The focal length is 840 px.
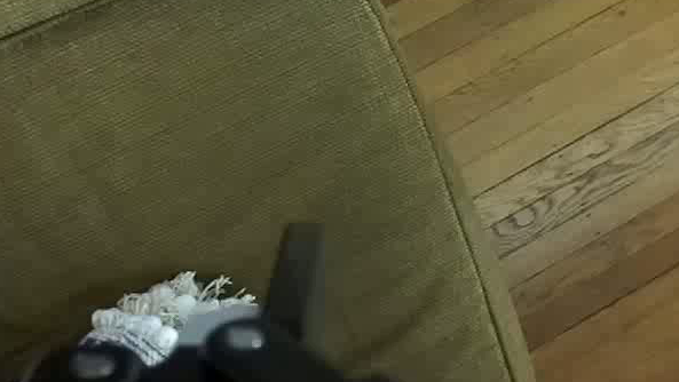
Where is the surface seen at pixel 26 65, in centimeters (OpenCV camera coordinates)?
(-25.7, -10.4, 70.6)

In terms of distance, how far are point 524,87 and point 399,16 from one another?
22.6cm

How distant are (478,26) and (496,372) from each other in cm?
63.1

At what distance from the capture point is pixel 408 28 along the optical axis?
4.089 feet

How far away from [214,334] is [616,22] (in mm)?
1290

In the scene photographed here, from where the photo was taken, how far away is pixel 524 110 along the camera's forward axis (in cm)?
128.9

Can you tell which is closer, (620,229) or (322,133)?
(322,133)

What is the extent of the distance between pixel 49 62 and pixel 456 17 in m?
0.704

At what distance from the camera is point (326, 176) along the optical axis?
2.465 ft

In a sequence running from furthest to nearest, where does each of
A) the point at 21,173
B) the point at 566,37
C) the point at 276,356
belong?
the point at 566,37
the point at 21,173
the point at 276,356

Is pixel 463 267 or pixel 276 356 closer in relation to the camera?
pixel 276 356

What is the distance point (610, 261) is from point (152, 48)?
895 mm

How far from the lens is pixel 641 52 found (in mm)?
1303

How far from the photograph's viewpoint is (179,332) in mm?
621

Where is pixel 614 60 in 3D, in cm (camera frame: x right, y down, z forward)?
(43.4, -20.7, 129.9)

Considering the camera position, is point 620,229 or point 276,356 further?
point 620,229

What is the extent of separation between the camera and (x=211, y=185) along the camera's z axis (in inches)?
29.02

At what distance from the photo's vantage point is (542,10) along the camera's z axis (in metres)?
1.272

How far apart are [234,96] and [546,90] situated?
0.697 metres

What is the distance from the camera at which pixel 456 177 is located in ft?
2.599

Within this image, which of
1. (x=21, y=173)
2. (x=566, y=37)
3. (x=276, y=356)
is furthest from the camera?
(x=566, y=37)

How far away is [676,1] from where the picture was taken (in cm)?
130.0

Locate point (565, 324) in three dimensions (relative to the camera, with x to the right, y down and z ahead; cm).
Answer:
(36.5, 21.5, 134.7)
